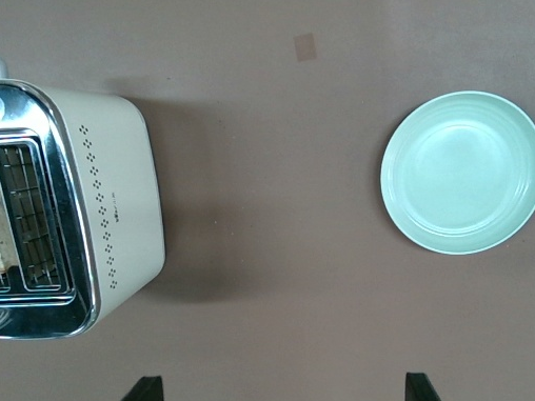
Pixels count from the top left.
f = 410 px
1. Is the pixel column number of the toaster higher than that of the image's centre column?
no
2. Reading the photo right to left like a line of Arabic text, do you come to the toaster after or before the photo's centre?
after
